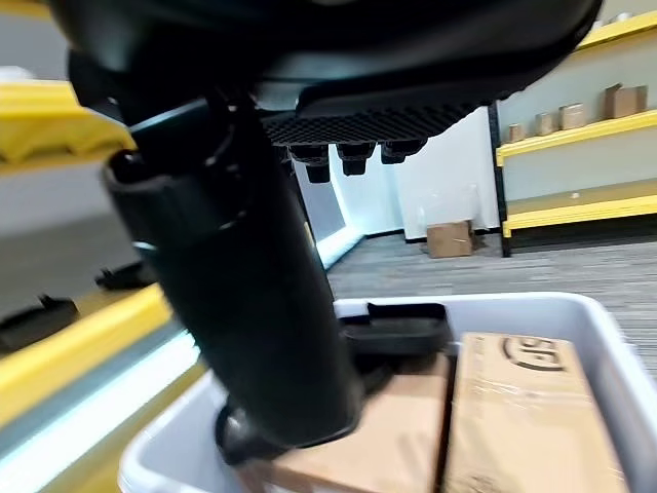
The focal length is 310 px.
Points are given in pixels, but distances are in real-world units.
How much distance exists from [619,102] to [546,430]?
5.642 feet

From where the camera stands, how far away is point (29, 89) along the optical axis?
46.2 centimetres

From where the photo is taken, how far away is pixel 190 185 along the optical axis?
2.13 inches

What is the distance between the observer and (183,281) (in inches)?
2.46

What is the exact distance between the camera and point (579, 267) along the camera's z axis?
4.376 feet

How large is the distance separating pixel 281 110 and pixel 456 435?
377mm

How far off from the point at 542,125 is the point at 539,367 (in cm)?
154.9

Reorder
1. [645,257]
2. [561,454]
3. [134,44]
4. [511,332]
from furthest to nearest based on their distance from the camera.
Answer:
[645,257] → [511,332] → [561,454] → [134,44]

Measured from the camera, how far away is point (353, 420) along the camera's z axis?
92 millimetres

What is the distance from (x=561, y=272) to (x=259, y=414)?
1638mm

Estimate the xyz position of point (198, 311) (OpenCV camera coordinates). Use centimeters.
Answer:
(-2.7, 1.2, 6.6)

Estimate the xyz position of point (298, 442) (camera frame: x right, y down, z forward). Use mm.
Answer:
(-8, 55, 90)

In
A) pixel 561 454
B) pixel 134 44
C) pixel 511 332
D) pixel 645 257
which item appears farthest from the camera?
pixel 645 257

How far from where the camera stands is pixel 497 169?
1.55 m

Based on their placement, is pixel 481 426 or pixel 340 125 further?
pixel 481 426

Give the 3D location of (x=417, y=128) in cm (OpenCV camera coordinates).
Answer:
(2.2, -3.0, 7.4)

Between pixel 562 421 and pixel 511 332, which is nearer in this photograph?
pixel 562 421

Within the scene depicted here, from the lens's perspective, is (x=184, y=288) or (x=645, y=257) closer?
(x=184, y=288)

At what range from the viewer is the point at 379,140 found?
0.08m

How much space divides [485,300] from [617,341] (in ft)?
0.51

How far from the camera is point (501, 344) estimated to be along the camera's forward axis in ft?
1.43

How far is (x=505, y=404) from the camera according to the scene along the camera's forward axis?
1.143ft
